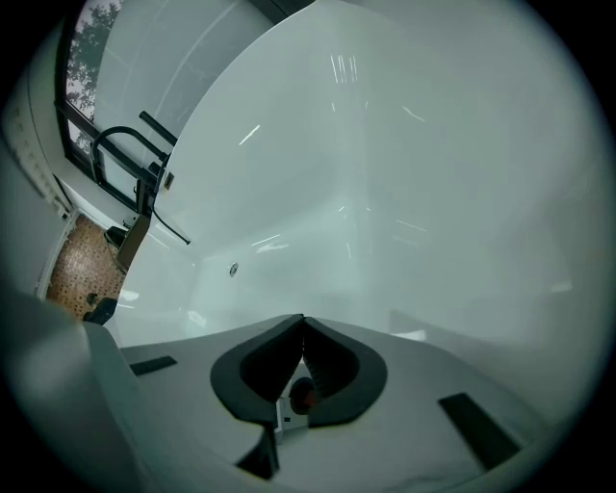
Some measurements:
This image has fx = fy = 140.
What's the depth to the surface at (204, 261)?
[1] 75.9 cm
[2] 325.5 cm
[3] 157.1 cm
1
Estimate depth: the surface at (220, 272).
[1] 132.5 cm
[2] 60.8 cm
2
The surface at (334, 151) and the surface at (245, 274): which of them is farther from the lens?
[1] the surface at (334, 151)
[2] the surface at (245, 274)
2
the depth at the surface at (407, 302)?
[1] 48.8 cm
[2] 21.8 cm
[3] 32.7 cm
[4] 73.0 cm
2
